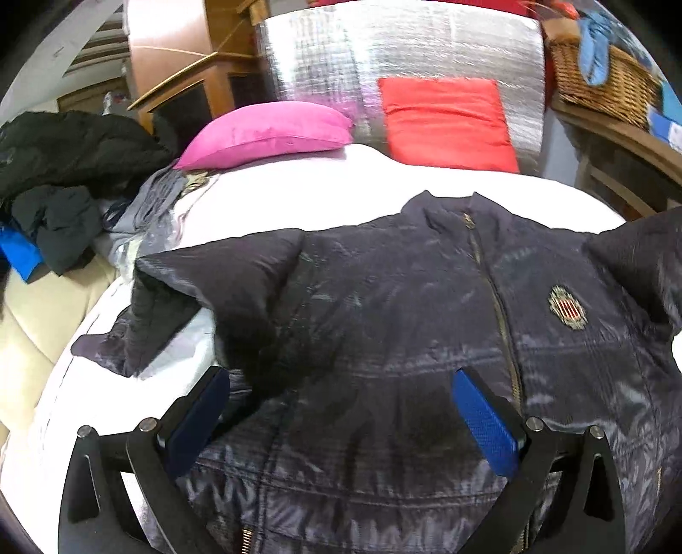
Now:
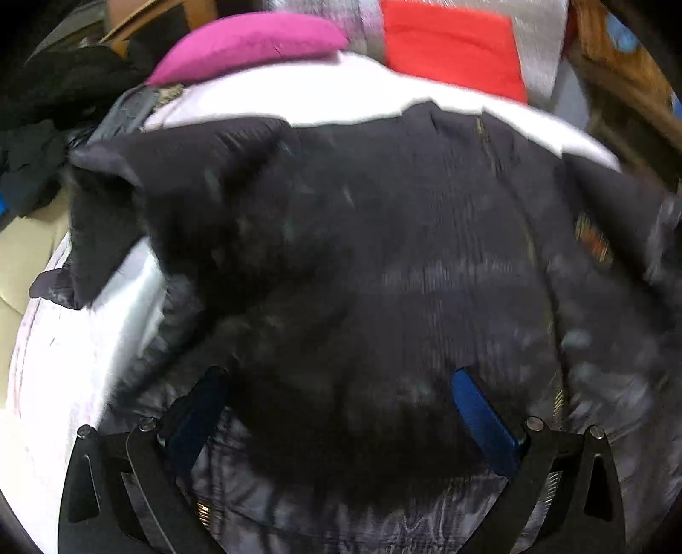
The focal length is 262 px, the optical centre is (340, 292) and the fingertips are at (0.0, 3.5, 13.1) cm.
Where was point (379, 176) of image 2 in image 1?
[381, 279]
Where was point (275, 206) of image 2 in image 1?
[301, 312]
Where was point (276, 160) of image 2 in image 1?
[299, 270]
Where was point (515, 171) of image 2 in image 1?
[499, 254]
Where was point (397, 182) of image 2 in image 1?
[395, 283]
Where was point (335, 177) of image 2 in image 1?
[345, 282]
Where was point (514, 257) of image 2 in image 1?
[488, 338]
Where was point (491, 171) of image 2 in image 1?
[475, 260]
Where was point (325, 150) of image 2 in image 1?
[337, 257]
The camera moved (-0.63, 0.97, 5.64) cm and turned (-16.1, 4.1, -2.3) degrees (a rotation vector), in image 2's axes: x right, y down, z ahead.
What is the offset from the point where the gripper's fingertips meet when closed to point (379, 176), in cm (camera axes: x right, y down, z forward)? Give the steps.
Same point in image 1: (381, 279)
Lens distortion: too large to triangulate
Depth ≈ 19.5 cm
Right of the camera ≈ 3.2 cm
Down from the camera ≈ -9.4 cm
Offset = (right, down, depth) - fingertips = (3.2, -9.4, 19.5) - (0.0, 3.5, 13.1) = (3.2, -12.9, 6.4) cm
Between the fingers? no
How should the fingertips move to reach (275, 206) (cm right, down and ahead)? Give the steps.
Same point in image 1: (301, 312)
Lens distortion: too large to triangulate
Depth ≈ 17.5 cm
Right of the camera ≈ -4.6 cm
Down from the camera ≈ -6.1 cm
Offset = (right, down, depth) - fingertips = (-4.6, -6.1, 17.5) - (0.0, 3.5, 13.1) = (-4.6, -9.6, 4.4) cm
Between the fingers? no
